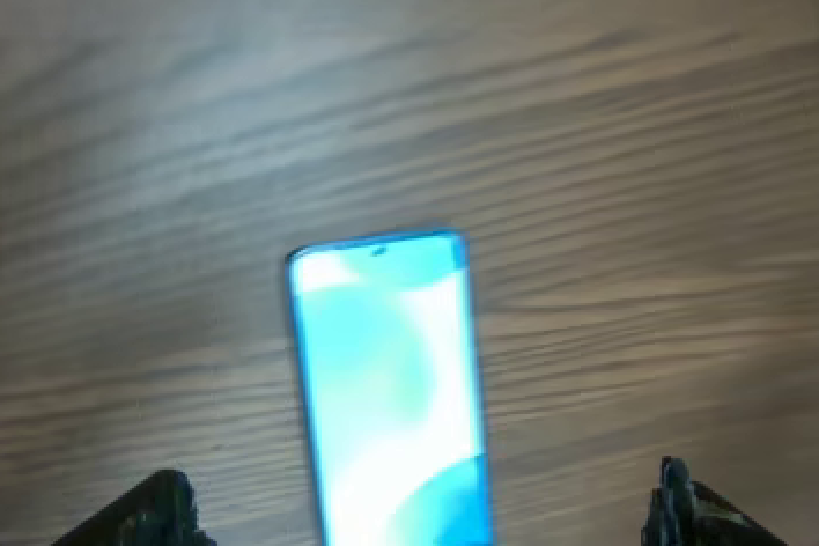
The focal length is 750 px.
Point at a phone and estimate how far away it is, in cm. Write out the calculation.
Pixel: (378, 288)
Endpoints: (308, 434), (480, 412)
Apparent size = sqrt((480 - 308)^2 + (434 - 412)^2) = 173 px
Real size ≈ 7.5 cm
Distance = focal length * real size / apparent size = 750 * 7.5 / 173 = 32.5 cm
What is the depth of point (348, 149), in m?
0.31
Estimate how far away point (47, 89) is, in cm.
26.5
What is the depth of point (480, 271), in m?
0.33
